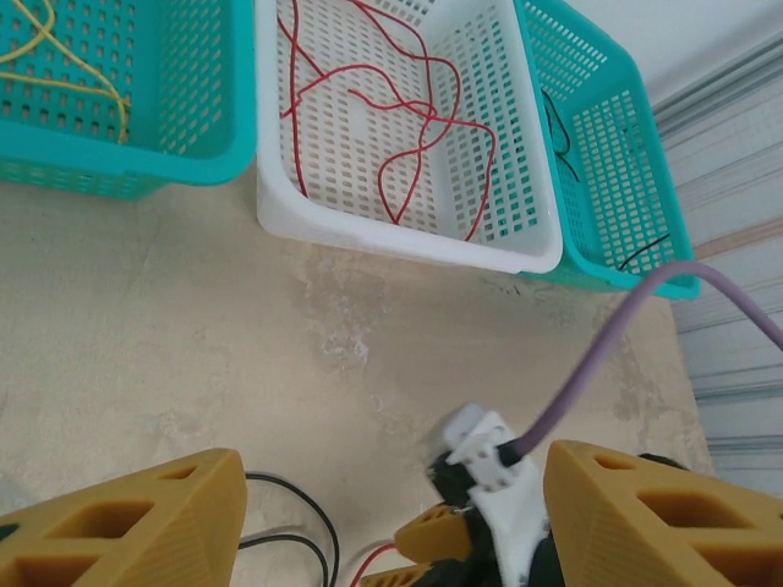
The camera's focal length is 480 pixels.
- In which direction and by how much should the end effector translate sideways to align with the white basket at x=349, y=137? Tell me briefly.
- Close to 3.7cm left.
- In the tool frame, what's the up-or-down component of the offset to the white basket at x=349, y=137 from the tool axis? Answer in a sentence.
- Offset is 0.7cm up.
- How far must you still advance to be level with the white basket at x=349, y=137? Tell me briefly.
- 37.7cm ahead.
